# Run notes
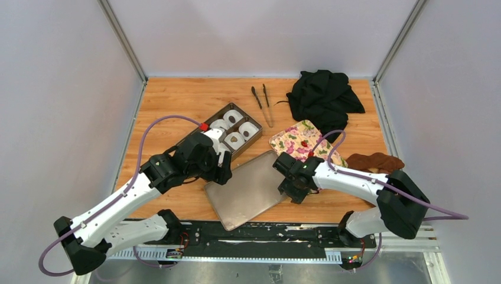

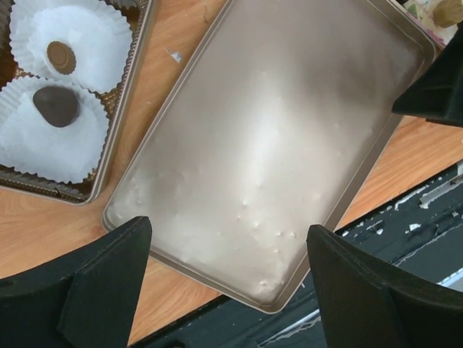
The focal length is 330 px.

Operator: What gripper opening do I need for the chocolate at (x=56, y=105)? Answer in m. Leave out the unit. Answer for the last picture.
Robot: 0.03
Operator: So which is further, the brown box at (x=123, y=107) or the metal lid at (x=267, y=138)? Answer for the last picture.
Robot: metal lid
